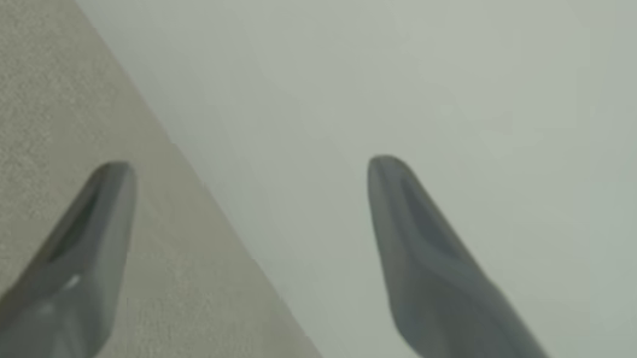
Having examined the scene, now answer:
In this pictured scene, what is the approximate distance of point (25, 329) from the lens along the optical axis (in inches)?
2.81

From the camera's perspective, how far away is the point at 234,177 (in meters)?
0.718

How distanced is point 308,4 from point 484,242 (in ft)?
1.407

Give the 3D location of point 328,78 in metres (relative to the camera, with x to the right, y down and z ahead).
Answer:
(0.010, -0.110, 0.647)

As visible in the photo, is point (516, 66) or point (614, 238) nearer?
point (516, 66)

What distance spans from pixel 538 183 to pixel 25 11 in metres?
0.651

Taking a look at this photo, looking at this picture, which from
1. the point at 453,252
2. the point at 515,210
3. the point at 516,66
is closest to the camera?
the point at 453,252

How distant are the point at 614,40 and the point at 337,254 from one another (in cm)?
42.7

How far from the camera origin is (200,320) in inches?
15.30

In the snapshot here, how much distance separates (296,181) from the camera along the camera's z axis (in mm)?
733

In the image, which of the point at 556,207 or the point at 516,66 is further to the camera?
the point at 556,207

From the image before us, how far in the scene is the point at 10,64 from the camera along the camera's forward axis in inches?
11.10

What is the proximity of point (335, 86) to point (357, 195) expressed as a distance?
0.538ft

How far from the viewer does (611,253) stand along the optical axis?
34.56 inches

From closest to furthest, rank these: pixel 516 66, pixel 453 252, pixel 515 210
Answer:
pixel 453 252 < pixel 516 66 < pixel 515 210

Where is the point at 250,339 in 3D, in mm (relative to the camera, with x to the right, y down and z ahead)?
(-53, 124, 464)

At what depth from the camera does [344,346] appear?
956 mm

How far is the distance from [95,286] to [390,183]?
4.8 centimetres

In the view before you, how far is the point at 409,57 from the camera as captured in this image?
64.1cm

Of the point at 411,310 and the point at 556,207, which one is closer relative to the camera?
the point at 411,310

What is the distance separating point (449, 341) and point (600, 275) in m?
0.930

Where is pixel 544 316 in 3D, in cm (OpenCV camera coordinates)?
(34.7, 21.2, 95.1)

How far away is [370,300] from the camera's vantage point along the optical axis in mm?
885
